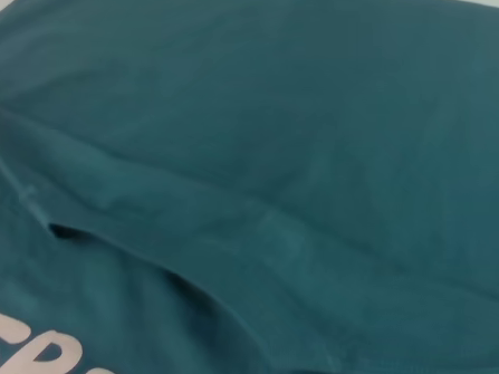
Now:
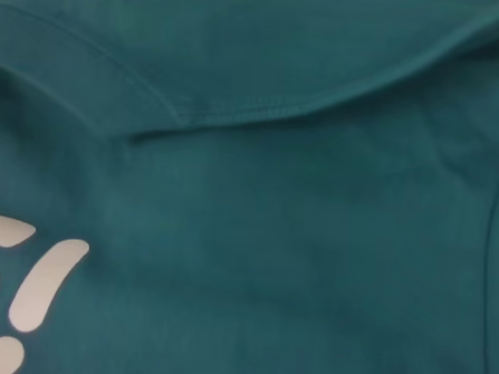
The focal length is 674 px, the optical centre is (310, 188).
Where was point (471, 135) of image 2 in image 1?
out of view
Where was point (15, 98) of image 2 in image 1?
[213, 316]
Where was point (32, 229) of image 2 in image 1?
out of view
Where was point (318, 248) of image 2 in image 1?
out of view
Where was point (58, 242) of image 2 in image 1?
out of view
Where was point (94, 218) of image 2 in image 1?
out of view
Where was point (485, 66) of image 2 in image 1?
out of view
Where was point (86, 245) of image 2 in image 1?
out of view
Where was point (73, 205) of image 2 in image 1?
out of view
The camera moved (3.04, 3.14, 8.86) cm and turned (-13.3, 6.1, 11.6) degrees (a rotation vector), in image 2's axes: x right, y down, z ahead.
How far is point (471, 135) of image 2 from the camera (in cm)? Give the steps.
Same point in image 1: out of view, so can't triangulate
Depth by eye ≈ 22.3 cm
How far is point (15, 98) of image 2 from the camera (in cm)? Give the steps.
Same point in image 1: (213, 316)
Lens distortion: small
Corrected for the turn = (213, 316) rotated by (13.3, -6.1, -11.6) degrees = (153, 184)
Disparity in x = 153 − 15 = 138 px
Pixels from centre = 153 − 310 = -157 px
Depth = (focal length × move right − pixels from centre × move ahead) ÷ disparity = (674 × 3.04 − (-157) × 8.86) ÷ 138 = (2048.96 − (-1391.02)) ÷ 138 = 3439.98 ÷ 138 = 24.9 cm
